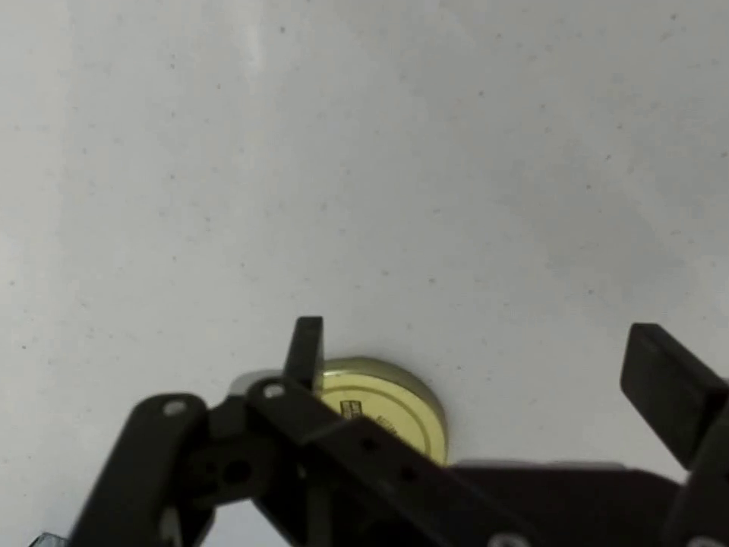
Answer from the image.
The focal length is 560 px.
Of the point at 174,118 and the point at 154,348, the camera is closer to the point at 174,118.
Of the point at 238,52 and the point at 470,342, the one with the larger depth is the point at 470,342.
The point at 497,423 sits 0.21 m from the camera.
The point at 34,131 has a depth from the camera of 0.18 m.
